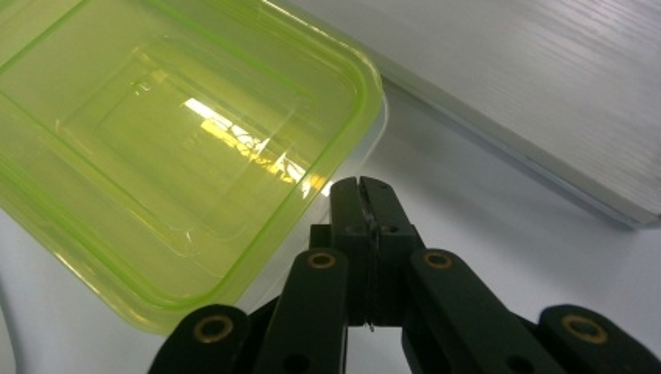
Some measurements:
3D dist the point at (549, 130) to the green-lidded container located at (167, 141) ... 178mm
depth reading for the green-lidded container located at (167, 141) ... 168mm
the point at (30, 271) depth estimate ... 146mm
